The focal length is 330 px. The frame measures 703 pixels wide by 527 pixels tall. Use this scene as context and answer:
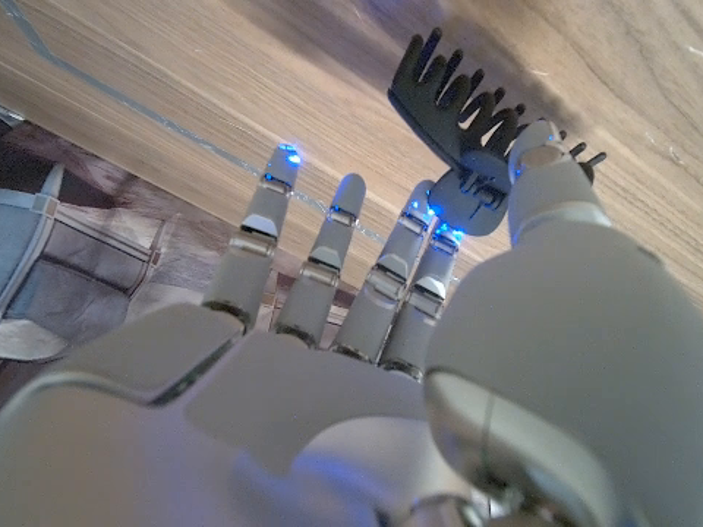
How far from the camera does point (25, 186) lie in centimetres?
51.3

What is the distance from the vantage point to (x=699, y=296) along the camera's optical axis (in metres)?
0.240

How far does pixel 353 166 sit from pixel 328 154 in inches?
0.89

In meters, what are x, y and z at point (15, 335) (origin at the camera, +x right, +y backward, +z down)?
(-0.483, -0.506, 0.098)

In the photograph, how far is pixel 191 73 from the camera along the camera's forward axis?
26.6 centimetres

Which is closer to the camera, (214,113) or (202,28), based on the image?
(202,28)

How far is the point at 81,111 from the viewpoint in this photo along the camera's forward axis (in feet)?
1.386

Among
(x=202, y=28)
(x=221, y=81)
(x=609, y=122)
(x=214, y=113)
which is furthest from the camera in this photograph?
(x=214, y=113)

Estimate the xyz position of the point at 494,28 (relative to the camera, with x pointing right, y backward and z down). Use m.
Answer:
(0.064, -0.144, -0.096)

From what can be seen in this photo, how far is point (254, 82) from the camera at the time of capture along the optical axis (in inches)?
9.60

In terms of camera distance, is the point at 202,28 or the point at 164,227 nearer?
the point at 202,28

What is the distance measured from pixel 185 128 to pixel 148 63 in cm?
7.4

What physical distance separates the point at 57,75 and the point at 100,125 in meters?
0.076

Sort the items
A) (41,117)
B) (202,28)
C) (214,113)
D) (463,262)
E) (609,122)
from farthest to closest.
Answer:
(41,117) → (463,262) → (214,113) → (202,28) → (609,122)

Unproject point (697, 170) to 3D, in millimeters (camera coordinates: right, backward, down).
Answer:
(178, -157, -44)

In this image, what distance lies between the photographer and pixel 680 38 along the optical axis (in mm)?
119

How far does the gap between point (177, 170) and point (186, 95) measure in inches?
7.52

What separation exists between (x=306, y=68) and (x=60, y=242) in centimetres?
53.7

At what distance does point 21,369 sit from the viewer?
49.5cm

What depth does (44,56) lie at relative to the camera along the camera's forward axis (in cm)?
34.1

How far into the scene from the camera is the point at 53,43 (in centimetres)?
31.1

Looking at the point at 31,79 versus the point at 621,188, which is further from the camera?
the point at 31,79
